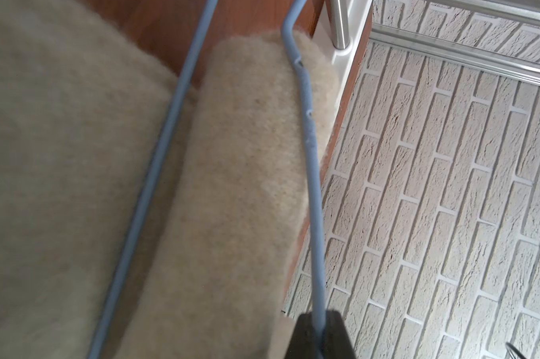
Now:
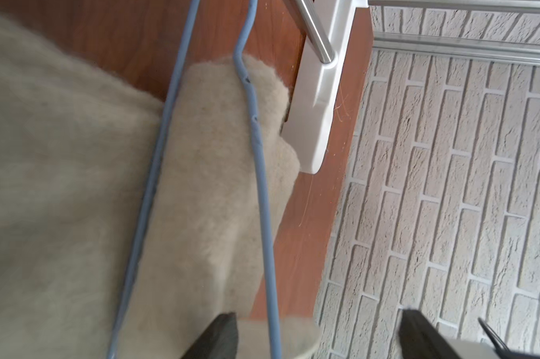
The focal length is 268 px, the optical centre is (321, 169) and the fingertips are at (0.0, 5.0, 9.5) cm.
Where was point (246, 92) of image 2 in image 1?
[299, 79]
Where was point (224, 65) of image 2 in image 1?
[276, 44]
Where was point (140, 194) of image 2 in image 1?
[136, 190]
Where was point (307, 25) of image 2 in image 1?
[333, 4]
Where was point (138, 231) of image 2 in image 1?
[131, 237]
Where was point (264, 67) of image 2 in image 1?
[320, 54]
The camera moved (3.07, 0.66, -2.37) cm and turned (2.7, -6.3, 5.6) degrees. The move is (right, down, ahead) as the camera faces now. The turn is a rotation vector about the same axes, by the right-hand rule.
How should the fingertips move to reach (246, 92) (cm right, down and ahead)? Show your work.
Match in image 1: (299, 79)
Lens distortion: small
Corrected for the turn = (299, 79) rotated by (-2.7, 6.3, -5.6) degrees = (321, 94)
Disparity in x = 321 - 246 = 75 px
Pixels from centre = 321 - 321 = 0 px
Depth = (focal length * move right - pixels from centre * move ahead) / disparity = (268 * 3.07 - 0 * (-2.37)) / 75 = (822.76 - 0) / 75 = 822.76 / 75 = 11.0 cm
Right of the camera ≈ -3.1 cm
Down from the camera ≈ -3.0 cm
From the fingertips = (right, down, depth) - fingertips = (-3.1, -3.0, 11.0) - (0.0, 5.0, 9.5) = (-3.1, -8.0, 1.5) cm
Between the fingers? no
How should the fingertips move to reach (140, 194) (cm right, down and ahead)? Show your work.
Match in image 1: (136, 190)
Lens distortion: small
Corrected for the turn = (136, 190) rotated by (-2.7, 6.3, -5.6) degrees = (179, 217)
Disparity in x = 179 - 140 = 39 px
Pixels from centre = 179 - 321 = -142 px
Depth = (focal length * move right - pixels from centre * move ahead) / disparity = (268 * 3.07 - (-142) * (-2.37)) / 39 = (822.76 - 336.54) / 39 = 486.22 / 39 = 12.5 cm
Right of the camera = (x - centre x) * depth / focal length = (140 - 321) * 12.5 / 268 = -8.4 cm
Down from the camera = (y - centre y) * depth / focal length = (194 - 169) * 12.5 / 268 = 1.2 cm
From the fingertips = (right, down, depth) - fingertips = (-8.4, 1.2, 12.5) - (0.0, 5.0, 9.5) = (-8.4, -3.8, 3.0) cm
Between the fingers? no
